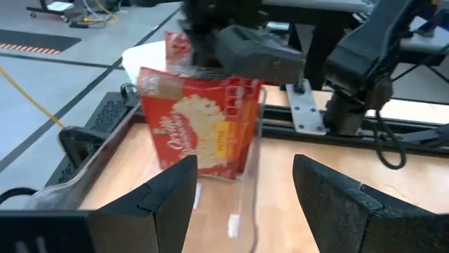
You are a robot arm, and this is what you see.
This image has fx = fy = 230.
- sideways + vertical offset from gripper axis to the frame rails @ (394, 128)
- 28.4 cm to the right and 7.9 cm down
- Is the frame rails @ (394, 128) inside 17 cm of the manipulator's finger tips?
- no
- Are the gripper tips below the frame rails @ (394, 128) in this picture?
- yes
